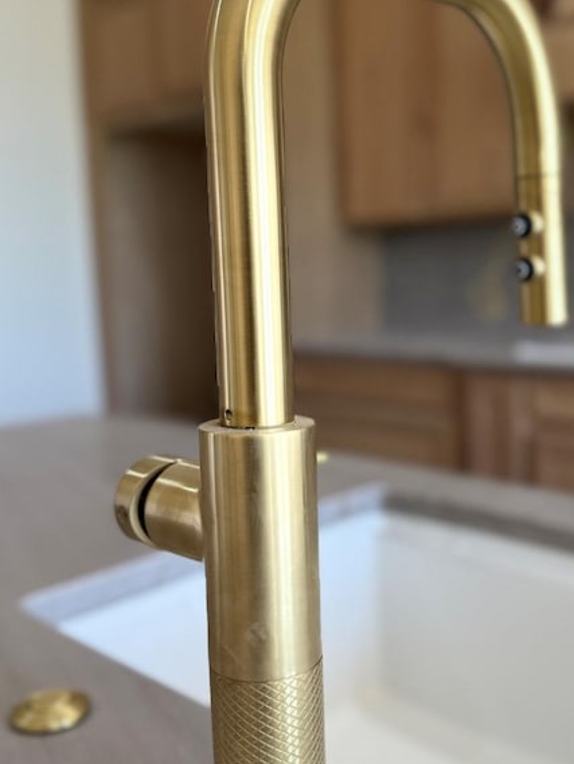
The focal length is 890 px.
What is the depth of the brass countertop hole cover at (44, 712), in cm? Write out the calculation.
Opposite edges: (7, 717), (91, 707)
Real size ≈ 4.3 cm
Size in the image = √((91 - 7)² + (717 - 707)²) = 85 px
Distance = focal length × real size / size in the image = 890 × 4.3 / 85 = 45.0 cm
